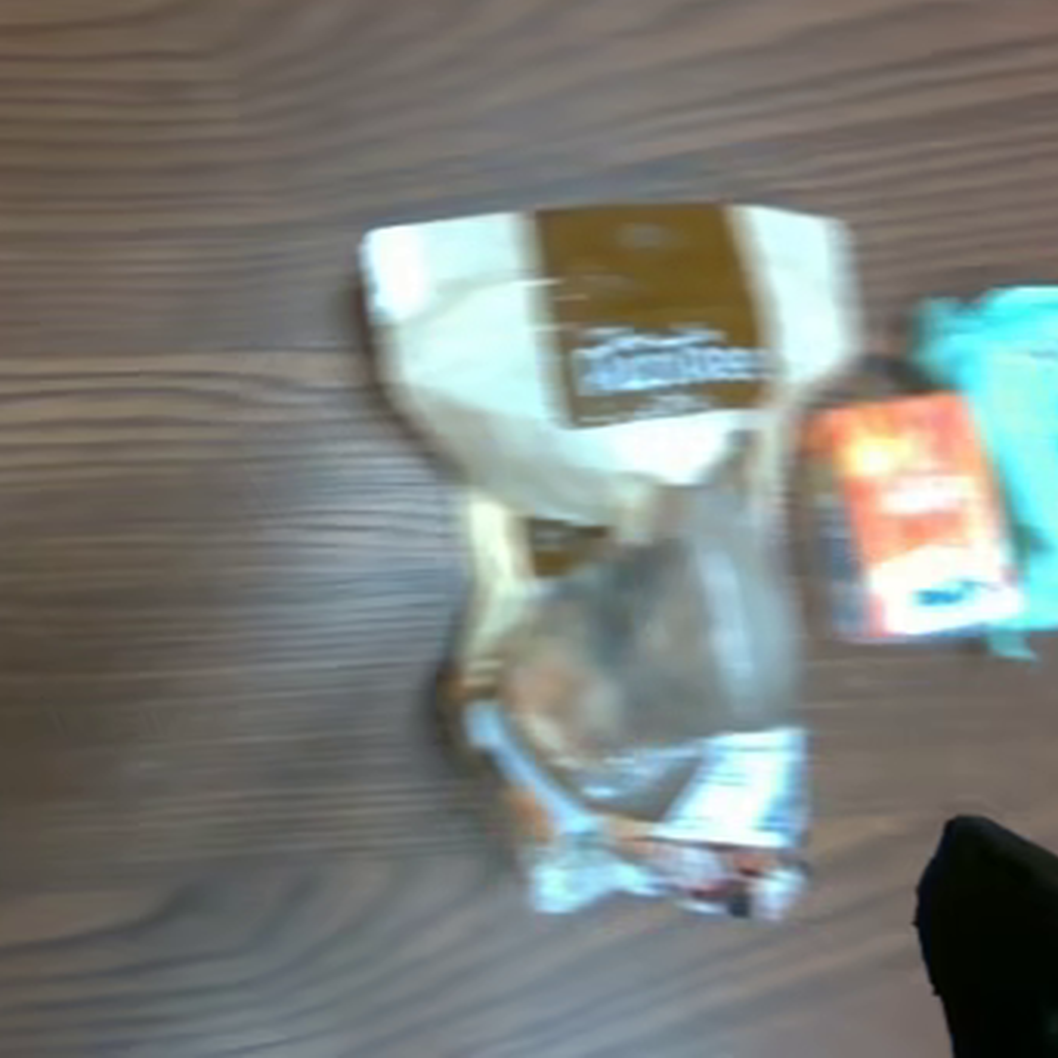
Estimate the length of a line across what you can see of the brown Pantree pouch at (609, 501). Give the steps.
Physical size ≈ 19.4 cm
Edge pixels: (609, 208), (609, 892)
Size in the image = 892 - 208 = 684 px
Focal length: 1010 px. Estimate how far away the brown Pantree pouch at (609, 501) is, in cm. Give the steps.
Distance = focal length * physical size / size in the image = 1010 * 19.4 / 684 = 28.6 cm
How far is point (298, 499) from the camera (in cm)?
31.5
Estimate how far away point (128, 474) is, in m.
0.308
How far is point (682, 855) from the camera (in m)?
0.286
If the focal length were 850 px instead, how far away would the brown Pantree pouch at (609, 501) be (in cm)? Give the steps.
Distance = focal length * physical size / size in the image = 850 * 19.4 / 684 = 24.1 cm
